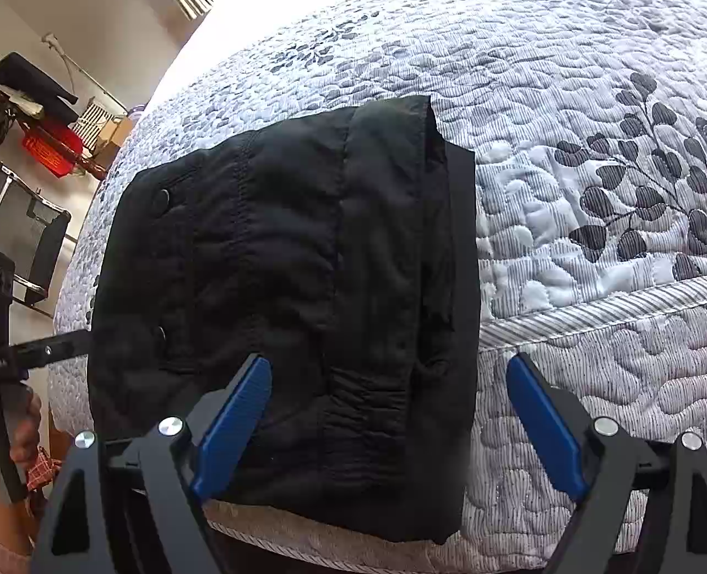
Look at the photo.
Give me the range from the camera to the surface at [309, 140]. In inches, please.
About 5.7 inches
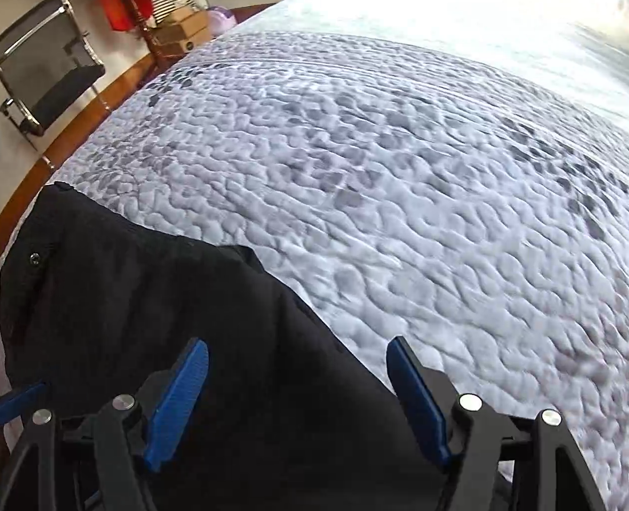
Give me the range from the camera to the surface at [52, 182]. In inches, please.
About 14.1 inches
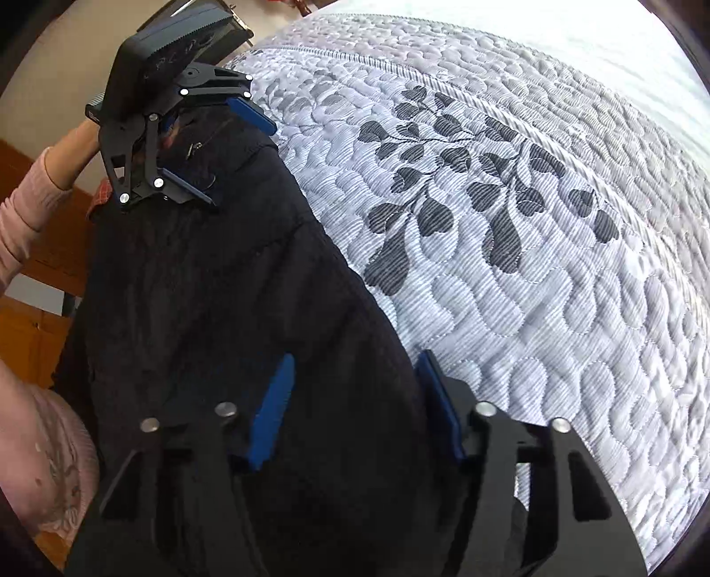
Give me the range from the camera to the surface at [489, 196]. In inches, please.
About 5.2 inches
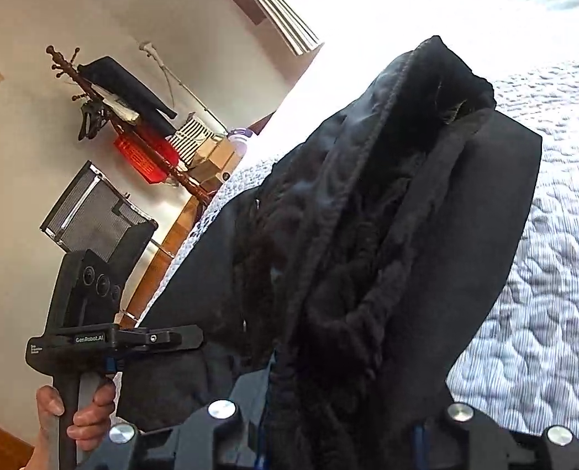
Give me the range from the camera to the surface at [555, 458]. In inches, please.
About 1.7 inches
